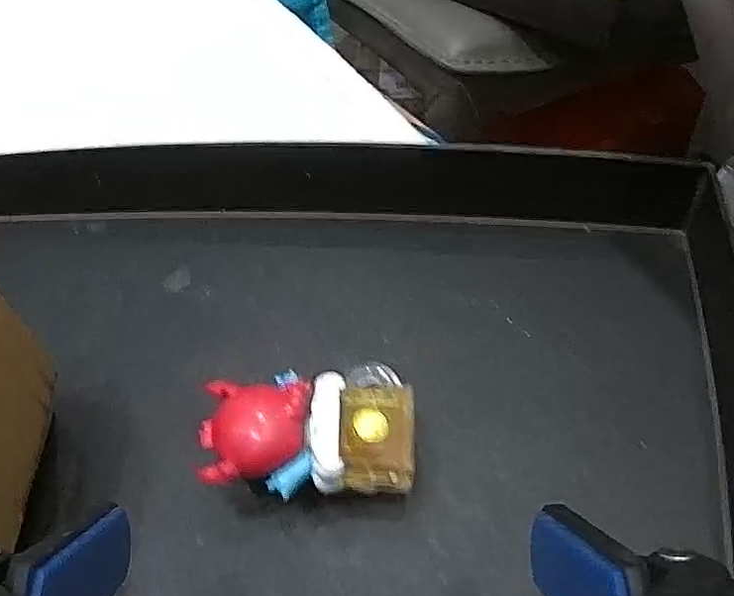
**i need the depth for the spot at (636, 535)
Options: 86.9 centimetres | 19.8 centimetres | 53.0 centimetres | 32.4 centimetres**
19.8 centimetres

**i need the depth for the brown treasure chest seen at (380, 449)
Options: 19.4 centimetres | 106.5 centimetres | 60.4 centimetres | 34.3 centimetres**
19.4 centimetres

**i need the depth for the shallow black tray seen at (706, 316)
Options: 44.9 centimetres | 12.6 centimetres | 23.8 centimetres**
23.8 centimetres

